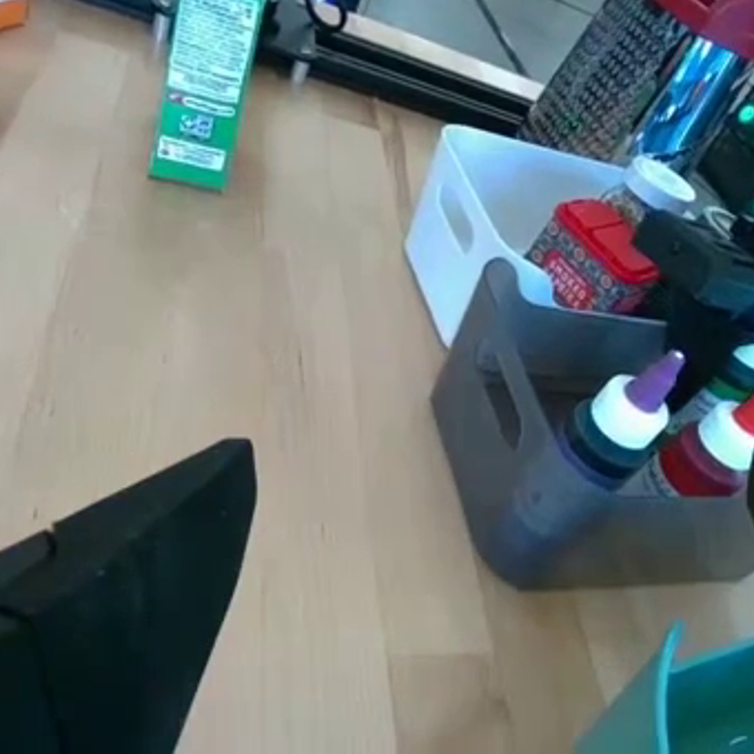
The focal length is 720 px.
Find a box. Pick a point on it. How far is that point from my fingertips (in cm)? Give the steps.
Where the fingertips would meet: pixel (511, 472), depth: about 10.9 cm
Box: pixel (231, 3), depth: about 35.6 cm
Forward = object depth - fingertip depth = 35.6 - 10.9 = 24.7 cm
Right of the fingertips: about -11.5 cm
Down from the fingertips: about -19.1 cm
Straight-line distance = sqrt(forward^2 + right^2 + down^2) = sqrt(24.7^2 + (-11.5)^2 + (-19.1)^2) = 33.3 cm
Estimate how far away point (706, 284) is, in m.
0.288
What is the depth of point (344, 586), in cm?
28.4
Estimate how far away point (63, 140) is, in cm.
40.7
